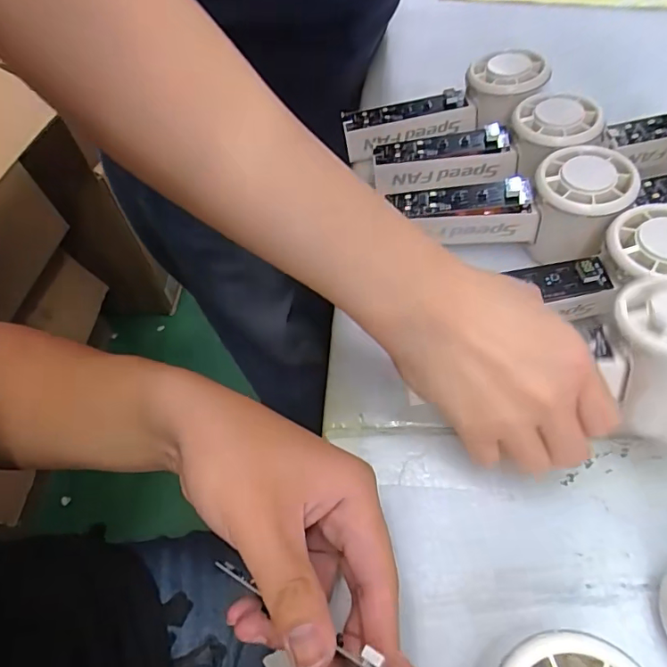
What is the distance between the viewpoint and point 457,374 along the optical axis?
0.703ft

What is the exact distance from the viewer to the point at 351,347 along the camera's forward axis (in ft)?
1.01

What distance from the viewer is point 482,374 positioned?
211mm

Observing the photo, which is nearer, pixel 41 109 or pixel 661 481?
pixel 661 481

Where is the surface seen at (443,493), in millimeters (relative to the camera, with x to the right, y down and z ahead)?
(57, 83, 261)

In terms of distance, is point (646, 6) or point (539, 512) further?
point (646, 6)

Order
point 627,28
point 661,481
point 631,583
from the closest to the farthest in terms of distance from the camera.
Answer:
point 631,583
point 661,481
point 627,28

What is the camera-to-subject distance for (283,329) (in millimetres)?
698

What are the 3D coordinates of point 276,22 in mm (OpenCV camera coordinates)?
(-37, -203, 327)

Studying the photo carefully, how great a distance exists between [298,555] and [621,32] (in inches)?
22.24

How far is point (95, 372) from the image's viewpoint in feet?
0.90

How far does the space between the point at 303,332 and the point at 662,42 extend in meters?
0.52

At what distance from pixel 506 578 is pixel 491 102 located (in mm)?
311

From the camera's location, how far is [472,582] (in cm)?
23.7

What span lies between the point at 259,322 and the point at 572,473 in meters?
0.46

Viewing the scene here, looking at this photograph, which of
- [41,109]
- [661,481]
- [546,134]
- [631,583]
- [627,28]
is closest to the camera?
[631,583]

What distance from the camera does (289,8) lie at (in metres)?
0.32

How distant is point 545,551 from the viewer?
0.24 m

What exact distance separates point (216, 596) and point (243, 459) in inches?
9.02

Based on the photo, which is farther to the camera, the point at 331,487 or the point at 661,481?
the point at 661,481

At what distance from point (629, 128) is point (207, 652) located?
48.6 cm

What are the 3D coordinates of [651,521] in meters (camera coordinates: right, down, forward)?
(0.158, 0.093, 0.250)

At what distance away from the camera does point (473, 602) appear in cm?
23.3
